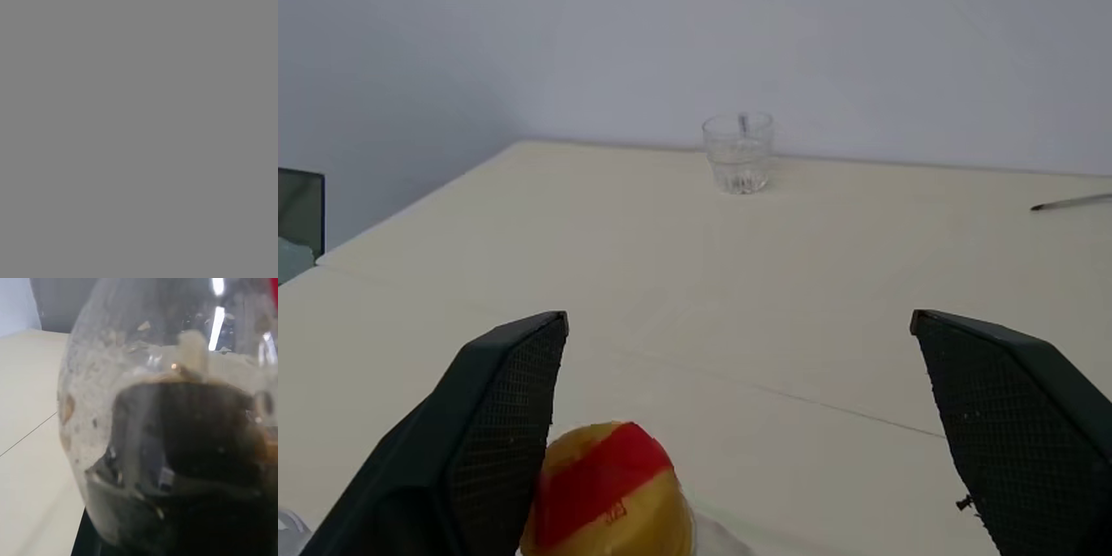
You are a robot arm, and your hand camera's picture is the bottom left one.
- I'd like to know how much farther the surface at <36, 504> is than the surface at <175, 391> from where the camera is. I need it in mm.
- 73 mm
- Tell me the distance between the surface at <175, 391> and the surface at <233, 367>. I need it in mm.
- 56 mm
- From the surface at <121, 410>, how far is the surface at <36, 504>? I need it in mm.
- 122 mm
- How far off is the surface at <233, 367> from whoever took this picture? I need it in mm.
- 147 mm
